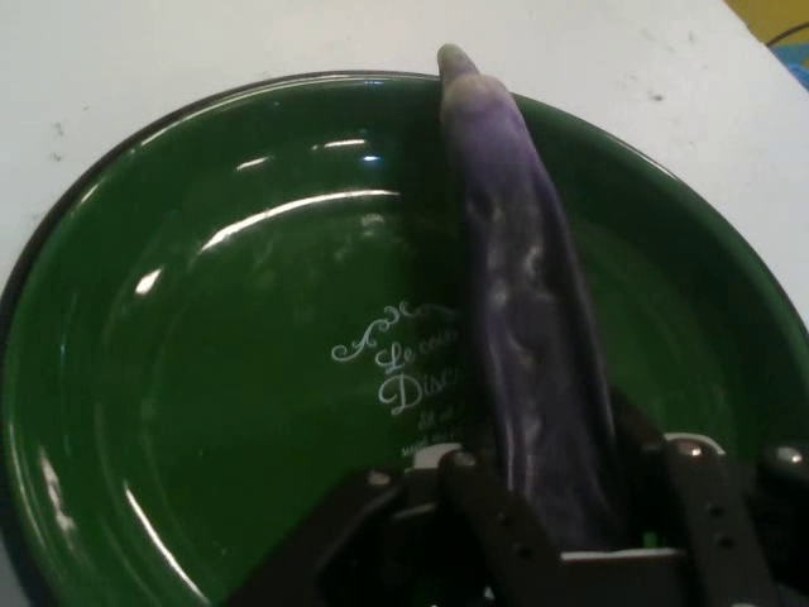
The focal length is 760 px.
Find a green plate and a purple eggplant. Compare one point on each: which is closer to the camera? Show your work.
Green plate: pixel (234, 329), depth: about 22.5 cm
Purple eggplant: pixel (537, 353), depth: about 17.3 cm
Depths: 17.3 < 22.5
Closer: purple eggplant
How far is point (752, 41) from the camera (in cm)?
39.3
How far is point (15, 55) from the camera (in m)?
0.280
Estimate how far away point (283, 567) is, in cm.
11.1
